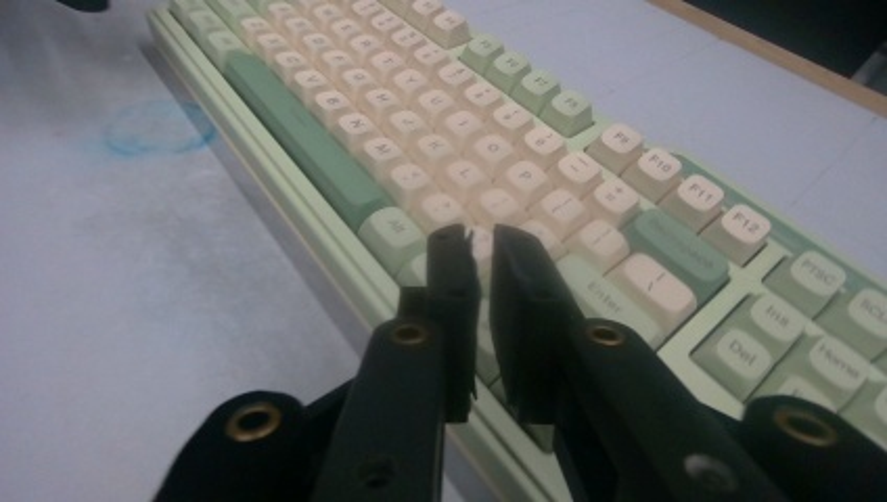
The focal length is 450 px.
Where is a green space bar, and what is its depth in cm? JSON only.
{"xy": [350, 189], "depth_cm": 16.3}
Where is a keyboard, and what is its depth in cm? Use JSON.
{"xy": [402, 130], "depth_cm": 18.5}
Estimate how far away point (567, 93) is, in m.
0.202
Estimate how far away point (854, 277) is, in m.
0.161
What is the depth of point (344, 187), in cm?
16.3
